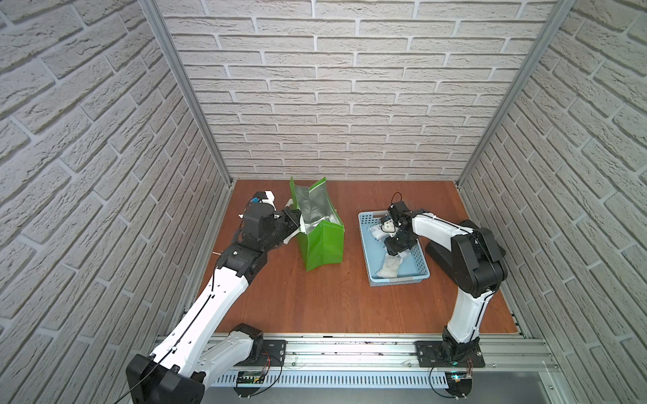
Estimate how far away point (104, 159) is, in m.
0.579
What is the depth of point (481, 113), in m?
0.986
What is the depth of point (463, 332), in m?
0.621
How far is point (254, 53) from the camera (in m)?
0.816
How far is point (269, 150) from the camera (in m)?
1.133
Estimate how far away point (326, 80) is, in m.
0.886
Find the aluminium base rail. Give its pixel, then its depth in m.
(333, 363), 0.757 m
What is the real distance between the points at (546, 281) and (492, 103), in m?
0.663
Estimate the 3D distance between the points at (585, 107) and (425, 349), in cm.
81.4
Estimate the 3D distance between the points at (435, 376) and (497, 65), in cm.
103.3
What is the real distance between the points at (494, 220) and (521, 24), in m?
0.682
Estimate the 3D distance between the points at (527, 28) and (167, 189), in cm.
126.1
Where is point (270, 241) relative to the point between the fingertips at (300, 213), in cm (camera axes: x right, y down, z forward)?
-5.3, 6.3, -15.6
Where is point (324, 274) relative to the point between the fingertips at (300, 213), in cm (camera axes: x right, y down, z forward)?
6.6, 24.0, 18.6
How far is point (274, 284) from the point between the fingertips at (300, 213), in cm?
32.9
